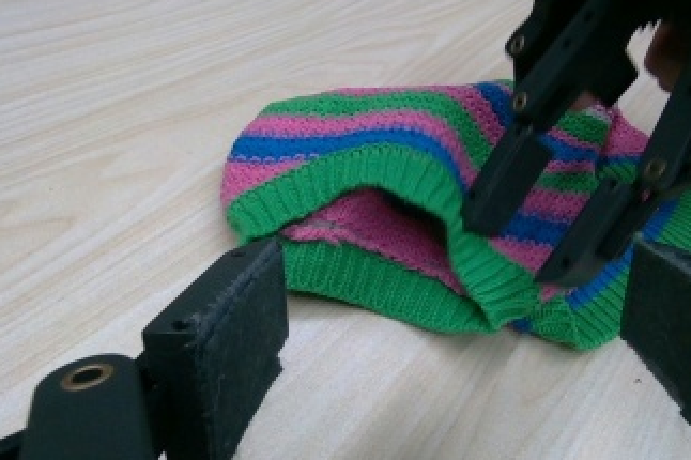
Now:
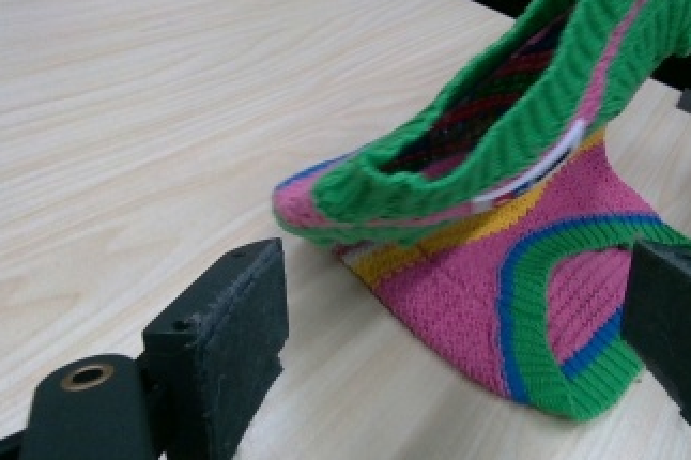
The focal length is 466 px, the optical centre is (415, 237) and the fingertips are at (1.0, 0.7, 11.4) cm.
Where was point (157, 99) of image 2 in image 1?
[151, 30]
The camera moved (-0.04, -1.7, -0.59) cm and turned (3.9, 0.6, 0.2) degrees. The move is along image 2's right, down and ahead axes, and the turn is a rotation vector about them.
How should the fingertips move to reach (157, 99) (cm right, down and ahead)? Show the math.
Same point in image 1: (151, 30)
Lens distortion: small
With the camera's turn undone = (151, 30) rotated by (-3.9, -0.6, -0.2) degrees = (151, 67)
Disparity in y = 67 − 99 = -32 px
Pixels from centre = 67 − 237 = -170 px
Depth = (focal length × move down − pixels from centre × move ahead) / disparity = (466 × (-1.7) − (-170) × (-0.59)) / (-32) = (-792.2 − 100.3) / (-32) = -892.5 / (-32) = 27.9 cm
Right of the camera ≈ -15.6 cm
Down from the camera ≈ -8.4 cm
From the fingertips = (right, down, depth) − fingertips = (-15.6, -8.4, 27.9) − (1.0, 0.7, 11.4) = (-16.6, -9.1, 16.5) cm
Is that point where the fingertips would close? no
